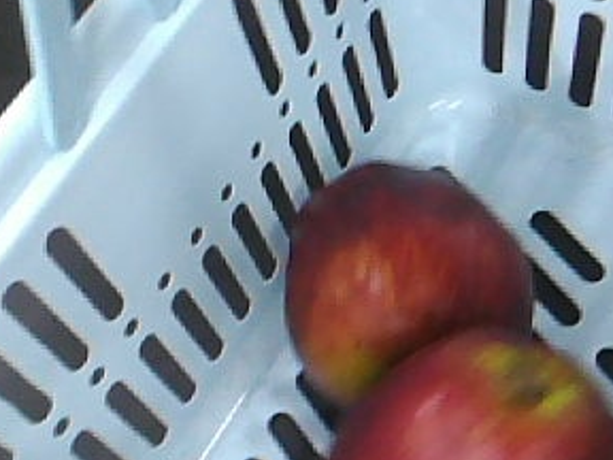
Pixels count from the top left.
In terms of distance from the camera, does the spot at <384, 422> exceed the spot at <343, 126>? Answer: No
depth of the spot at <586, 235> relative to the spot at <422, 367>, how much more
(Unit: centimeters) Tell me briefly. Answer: That's about 9.6 centimeters.
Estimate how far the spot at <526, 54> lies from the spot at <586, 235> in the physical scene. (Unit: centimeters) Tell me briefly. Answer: Looks like 6.4 centimeters.
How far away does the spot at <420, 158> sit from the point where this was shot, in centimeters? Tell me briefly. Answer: 38.4 centimeters.
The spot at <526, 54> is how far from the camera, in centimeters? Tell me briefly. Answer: I'd estimate 35.6 centimeters.
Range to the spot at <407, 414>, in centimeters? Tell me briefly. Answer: 25.8 centimeters from the camera.
